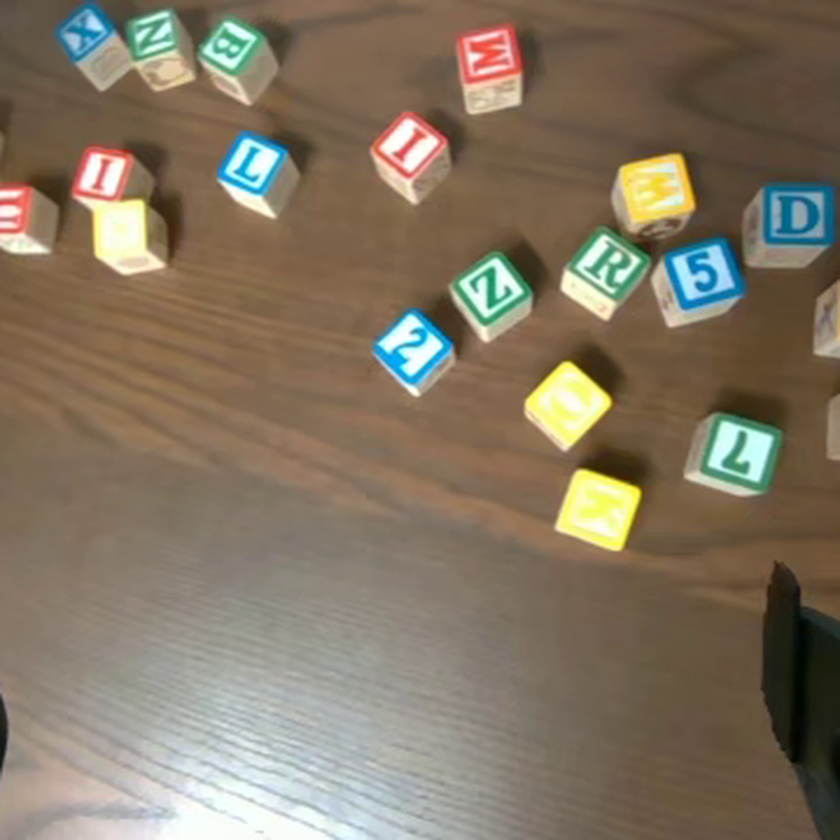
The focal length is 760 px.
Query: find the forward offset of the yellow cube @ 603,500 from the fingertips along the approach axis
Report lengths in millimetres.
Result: 230 mm
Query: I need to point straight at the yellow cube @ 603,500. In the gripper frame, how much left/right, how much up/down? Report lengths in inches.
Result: right 4.4 in, down 4.3 in
